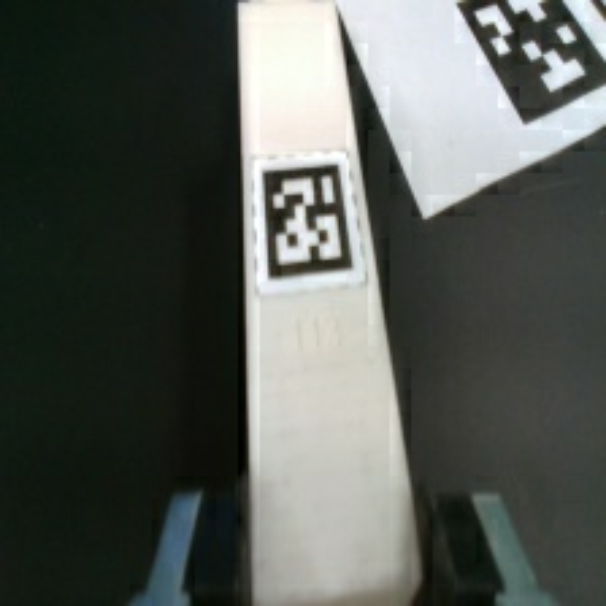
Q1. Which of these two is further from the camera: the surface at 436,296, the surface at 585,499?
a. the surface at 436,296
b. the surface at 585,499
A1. a. the surface at 436,296

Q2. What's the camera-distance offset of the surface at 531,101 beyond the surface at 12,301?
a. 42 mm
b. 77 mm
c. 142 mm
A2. a. 42 mm

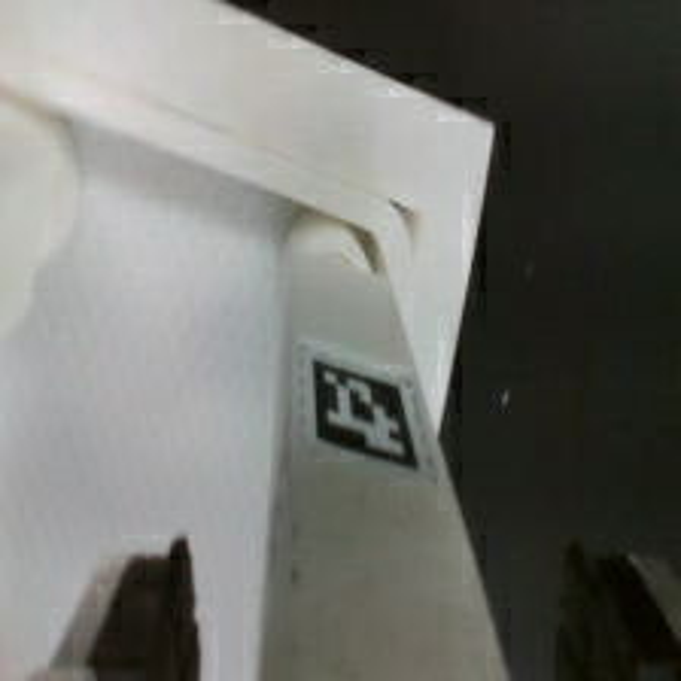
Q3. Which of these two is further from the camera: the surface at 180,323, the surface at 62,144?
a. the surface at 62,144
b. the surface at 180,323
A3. b. the surface at 180,323

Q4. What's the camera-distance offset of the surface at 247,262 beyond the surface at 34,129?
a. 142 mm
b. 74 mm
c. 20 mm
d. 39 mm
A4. d. 39 mm

